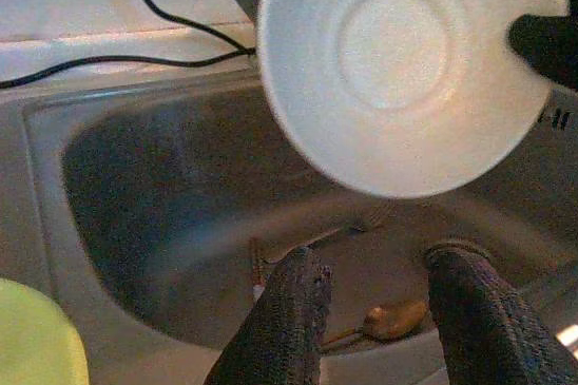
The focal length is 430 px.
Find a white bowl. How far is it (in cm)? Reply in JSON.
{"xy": [399, 88], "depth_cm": 26.2}
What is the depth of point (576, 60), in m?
0.207
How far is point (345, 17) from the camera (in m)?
0.242
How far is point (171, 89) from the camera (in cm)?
41.2
